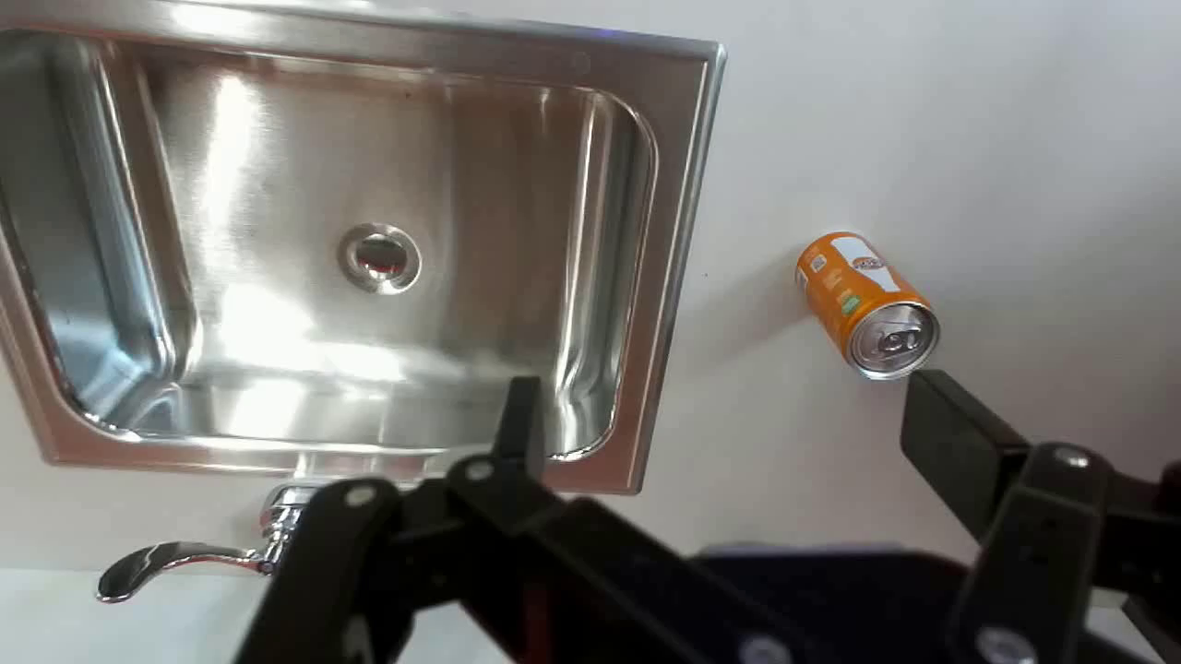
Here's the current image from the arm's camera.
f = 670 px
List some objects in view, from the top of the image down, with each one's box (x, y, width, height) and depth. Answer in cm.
1. stainless steel sink: [0, 0, 723, 492], 54.8 cm
2. orange soda can: [795, 231, 144, 149], 39.1 cm
3. chrome faucet: [97, 484, 222, 119], 55.6 cm

